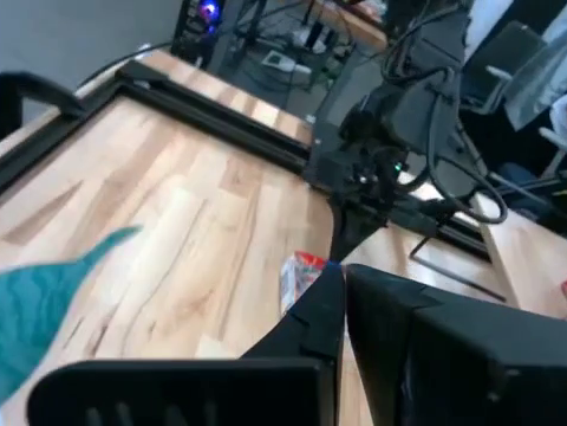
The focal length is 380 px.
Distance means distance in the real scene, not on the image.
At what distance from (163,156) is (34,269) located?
39.7 cm

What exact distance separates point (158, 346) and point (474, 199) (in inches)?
16.77

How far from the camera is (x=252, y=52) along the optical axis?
249.5 centimetres

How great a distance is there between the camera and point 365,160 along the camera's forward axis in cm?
42.6

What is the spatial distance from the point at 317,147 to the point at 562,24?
3.73 metres

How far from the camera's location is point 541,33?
10.751ft

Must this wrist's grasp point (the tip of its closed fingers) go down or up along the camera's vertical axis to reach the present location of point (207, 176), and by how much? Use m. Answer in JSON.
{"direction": "up", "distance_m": 0.070}

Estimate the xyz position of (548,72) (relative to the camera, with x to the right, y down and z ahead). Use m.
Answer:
(2.278, -1.205, 3.134)

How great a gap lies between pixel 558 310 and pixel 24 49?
245.4 centimetres

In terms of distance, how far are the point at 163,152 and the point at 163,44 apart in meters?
2.45

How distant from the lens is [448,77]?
0.38m

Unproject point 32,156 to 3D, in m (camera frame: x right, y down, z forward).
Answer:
(-0.266, -0.060, 0.422)

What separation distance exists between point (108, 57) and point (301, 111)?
45.72 inches

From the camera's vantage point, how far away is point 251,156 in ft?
2.01

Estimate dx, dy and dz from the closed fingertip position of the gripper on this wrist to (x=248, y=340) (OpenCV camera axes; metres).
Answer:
(-0.052, 0.108, 0.280)

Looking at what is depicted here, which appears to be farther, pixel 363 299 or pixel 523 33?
pixel 523 33

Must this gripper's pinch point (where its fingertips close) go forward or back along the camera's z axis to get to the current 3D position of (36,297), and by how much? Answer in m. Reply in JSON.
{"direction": "forward", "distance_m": 0.032}

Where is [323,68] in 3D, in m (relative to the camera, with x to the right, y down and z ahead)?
(0.304, -1.100, 2.904)

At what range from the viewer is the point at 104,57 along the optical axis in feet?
7.40

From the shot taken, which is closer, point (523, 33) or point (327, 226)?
point (327, 226)

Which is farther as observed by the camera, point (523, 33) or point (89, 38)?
point (523, 33)

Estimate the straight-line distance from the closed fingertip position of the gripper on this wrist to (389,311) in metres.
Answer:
0.04

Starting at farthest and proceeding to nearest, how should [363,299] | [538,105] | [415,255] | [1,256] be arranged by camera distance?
[538,105] → [415,255] → [1,256] → [363,299]

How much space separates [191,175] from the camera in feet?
1.72

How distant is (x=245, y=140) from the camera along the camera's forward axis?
0.62m

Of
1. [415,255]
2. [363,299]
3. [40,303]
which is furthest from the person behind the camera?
[415,255]

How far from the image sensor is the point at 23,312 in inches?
5.54
